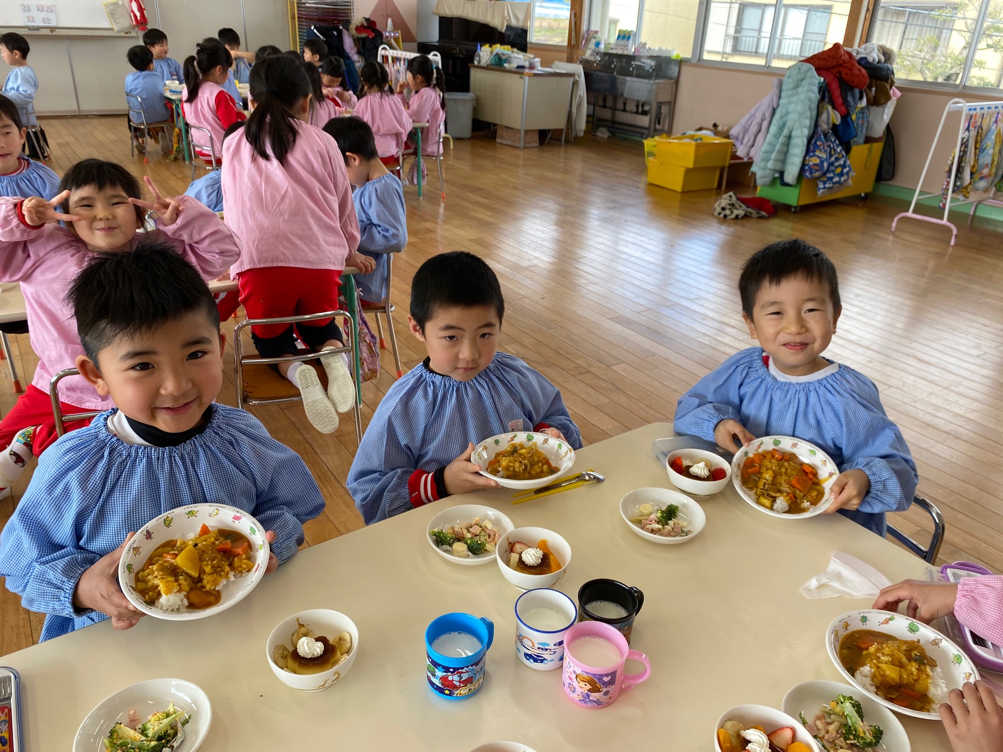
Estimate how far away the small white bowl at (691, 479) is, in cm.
127.8
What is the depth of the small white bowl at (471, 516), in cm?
120.0
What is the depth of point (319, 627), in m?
0.915
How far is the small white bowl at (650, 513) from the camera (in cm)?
124.5
